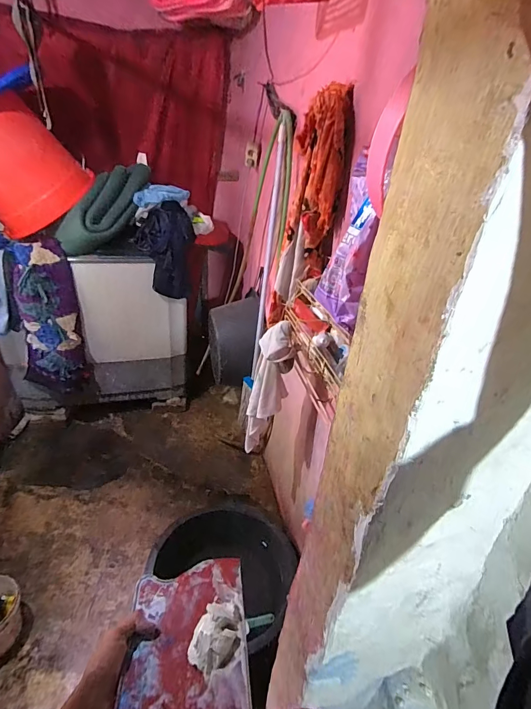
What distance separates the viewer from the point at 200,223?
6.065ft

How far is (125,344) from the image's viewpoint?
203.0 cm

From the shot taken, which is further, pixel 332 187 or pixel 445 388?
pixel 332 187

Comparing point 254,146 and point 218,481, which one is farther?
point 218,481

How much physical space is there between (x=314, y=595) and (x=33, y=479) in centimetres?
177.3

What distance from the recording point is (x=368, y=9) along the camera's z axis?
0.767m

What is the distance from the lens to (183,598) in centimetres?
50.4

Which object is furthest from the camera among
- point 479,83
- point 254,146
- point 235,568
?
point 254,146

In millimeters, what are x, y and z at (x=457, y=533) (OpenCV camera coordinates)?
(255, 237, 493)

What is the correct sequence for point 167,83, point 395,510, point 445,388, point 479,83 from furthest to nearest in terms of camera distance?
point 167,83, point 395,510, point 445,388, point 479,83

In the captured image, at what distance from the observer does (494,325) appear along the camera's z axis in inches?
11.32

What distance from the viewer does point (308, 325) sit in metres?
1.058

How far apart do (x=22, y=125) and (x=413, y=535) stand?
6.151ft

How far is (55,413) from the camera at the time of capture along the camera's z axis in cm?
206.8

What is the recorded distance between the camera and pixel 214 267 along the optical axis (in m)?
2.462

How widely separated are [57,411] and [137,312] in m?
0.729

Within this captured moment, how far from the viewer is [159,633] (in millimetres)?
463

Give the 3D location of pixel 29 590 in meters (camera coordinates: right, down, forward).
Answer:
(-0.917, 0.915, 1.442)

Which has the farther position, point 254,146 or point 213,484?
point 213,484

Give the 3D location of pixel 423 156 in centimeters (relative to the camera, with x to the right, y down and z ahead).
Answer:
(12.4, -15.5, 29.2)

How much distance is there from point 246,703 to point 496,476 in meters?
0.386

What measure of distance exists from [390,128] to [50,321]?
5.652 feet

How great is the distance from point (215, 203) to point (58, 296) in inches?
41.84
